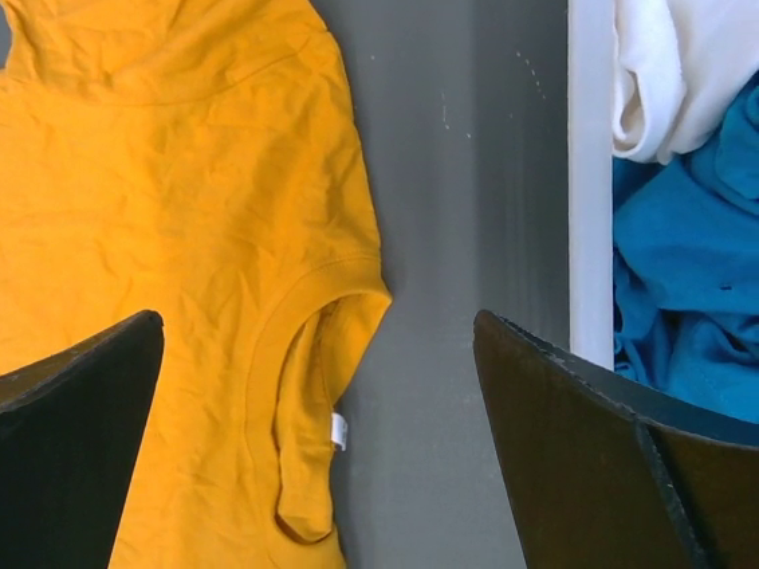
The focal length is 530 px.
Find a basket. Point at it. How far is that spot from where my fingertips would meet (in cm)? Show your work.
Where the fingertips would meet: at (316, 322), depth ≈ 14.9 cm
Basket: at (589, 126), depth ≈ 17.7 cm
Forward = object depth − fingertip depth = 17.7 − 14.9 = 2.8 cm
Right of the fingertips ≈ 9.2 cm
Down from the fingertips ≈ -6.2 cm
Distance = √(forward² + right² + down²) = √(2.8² + 9.2² + (-6.2)²) = 11.4 cm
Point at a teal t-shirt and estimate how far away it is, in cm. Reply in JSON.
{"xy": [692, 274], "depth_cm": 18.5}
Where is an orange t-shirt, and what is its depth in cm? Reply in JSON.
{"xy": [142, 167], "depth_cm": 30.8}
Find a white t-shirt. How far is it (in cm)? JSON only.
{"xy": [687, 32], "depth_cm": 17.1}
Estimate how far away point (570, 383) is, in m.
0.09
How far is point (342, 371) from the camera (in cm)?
29.2
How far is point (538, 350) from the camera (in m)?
0.11
